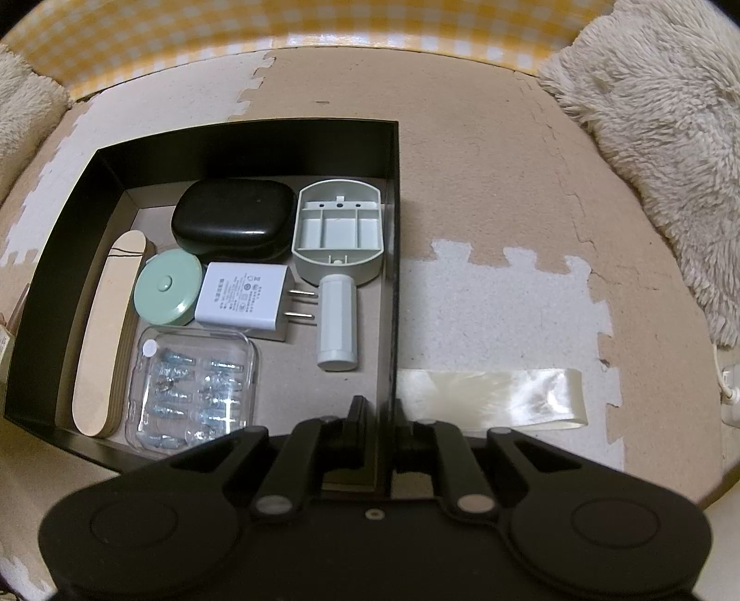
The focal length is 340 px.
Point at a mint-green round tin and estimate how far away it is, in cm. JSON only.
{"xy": [167, 287], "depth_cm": 17.5}
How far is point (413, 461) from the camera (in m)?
0.089
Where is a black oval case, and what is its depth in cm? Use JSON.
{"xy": [234, 227], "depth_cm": 17.3}
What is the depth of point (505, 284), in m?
0.204
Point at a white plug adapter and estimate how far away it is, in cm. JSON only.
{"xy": [243, 301], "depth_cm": 16.4}
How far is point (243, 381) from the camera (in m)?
0.170
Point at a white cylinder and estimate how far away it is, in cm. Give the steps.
Position in the image: (338, 321)
Edges: (317, 322), (357, 322)
Size in pixels = 357 - 317 = 40 px
Physical size ≈ 1.9 cm
Depth = focal length · physical size / size in pixels = 340 · 1.9 / 40 = 16.1 cm
